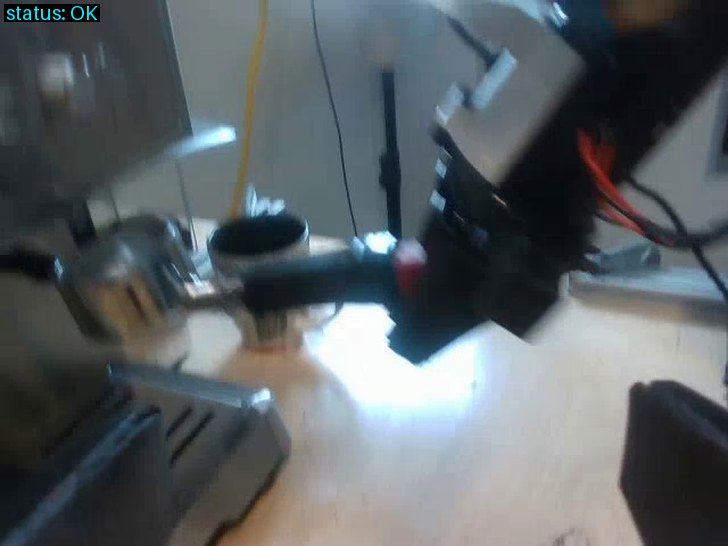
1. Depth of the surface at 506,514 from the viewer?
It's roughly 42.3 centimeters from the lens.
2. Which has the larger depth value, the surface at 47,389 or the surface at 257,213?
The more distant is the surface at 257,213.
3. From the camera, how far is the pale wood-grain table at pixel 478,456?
Its depth is about 46.7 centimeters.
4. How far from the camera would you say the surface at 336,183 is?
Approximately 130.8 centimeters.
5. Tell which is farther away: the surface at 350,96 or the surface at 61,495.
The surface at 350,96 is further.
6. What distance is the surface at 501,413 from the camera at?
Around 50.2 centimeters.
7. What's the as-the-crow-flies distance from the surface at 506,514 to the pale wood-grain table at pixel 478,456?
Somewhere around 5.1 centimeters.
